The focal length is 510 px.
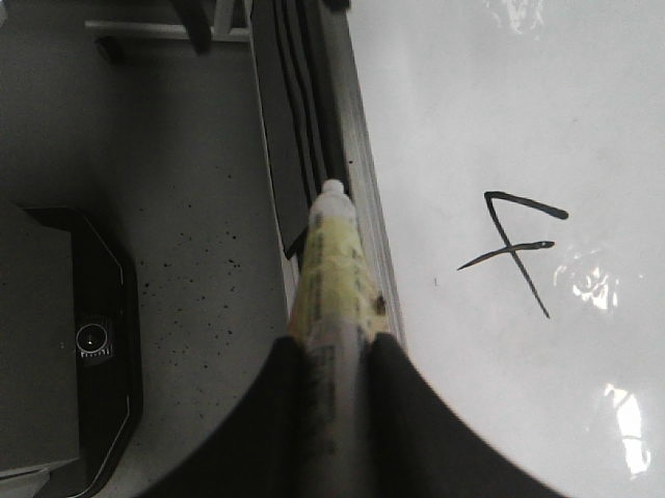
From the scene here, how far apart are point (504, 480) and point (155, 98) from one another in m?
1.217

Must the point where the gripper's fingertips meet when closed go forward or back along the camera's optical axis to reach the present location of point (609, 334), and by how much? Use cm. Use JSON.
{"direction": "forward", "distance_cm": 13.8}

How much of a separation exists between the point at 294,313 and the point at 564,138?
0.694 ft

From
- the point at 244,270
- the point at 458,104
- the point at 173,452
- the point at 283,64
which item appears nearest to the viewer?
the point at 458,104

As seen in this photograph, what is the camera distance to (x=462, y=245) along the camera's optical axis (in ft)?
0.981

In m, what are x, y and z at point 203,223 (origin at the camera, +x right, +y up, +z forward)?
(-0.293, 0.032, 1.118)

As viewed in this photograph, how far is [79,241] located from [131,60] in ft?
1.513

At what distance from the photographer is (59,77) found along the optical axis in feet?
3.609

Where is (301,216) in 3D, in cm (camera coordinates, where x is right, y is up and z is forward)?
(-4.1, 2.6, 59.3)

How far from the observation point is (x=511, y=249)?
0.932 feet

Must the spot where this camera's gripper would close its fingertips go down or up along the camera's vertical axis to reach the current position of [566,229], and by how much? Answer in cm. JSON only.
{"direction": "up", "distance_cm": 3.6}

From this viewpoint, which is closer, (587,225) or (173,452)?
(587,225)

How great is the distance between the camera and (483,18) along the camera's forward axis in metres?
0.306

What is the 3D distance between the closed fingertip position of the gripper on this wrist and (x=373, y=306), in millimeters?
20

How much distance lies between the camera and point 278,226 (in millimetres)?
713

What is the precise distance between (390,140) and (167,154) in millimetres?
908

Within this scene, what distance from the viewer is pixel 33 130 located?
3.486 ft

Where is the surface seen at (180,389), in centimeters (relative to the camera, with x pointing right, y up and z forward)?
(-31.3, -30.3, 102.3)

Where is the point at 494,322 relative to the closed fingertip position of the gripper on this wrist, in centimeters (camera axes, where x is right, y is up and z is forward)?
(8.8, -1.5, 16.9)

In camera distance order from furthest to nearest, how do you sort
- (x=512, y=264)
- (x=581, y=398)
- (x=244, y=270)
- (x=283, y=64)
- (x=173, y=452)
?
(x=244, y=270)
(x=173, y=452)
(x=283, y=64)
(x=512, y=264)
(x=581, y=398)

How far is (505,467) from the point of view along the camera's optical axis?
67 mm

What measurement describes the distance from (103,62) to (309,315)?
3.952 ft

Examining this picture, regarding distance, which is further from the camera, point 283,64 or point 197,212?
point 197,212

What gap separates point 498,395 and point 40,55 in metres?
1.189

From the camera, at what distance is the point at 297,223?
61.3 centimetres

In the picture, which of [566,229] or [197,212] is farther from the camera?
[197,212]

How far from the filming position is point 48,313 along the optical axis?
0.751m
